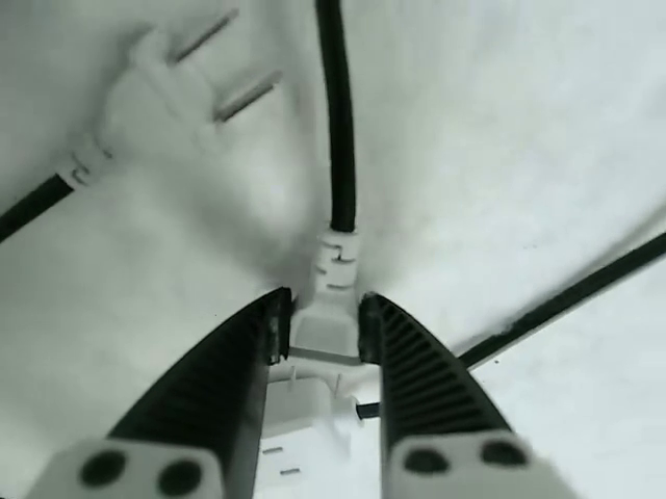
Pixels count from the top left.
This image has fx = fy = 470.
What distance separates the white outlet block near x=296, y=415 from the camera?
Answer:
The white outlet block near x=296, y=415 sits about 13.9 cm away.
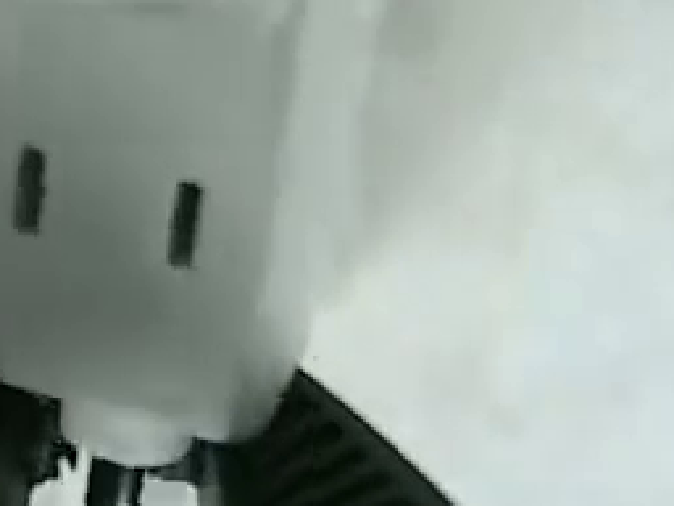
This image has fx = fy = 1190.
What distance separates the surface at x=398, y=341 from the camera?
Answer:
The surface at x=398, y=341 sits about 12.9 cm away.
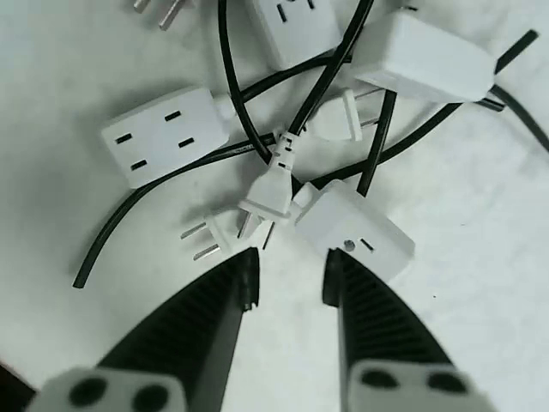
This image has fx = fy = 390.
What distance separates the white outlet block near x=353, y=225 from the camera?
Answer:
The white outlet block near x=353, y=225 sits about 16.4 cm away.
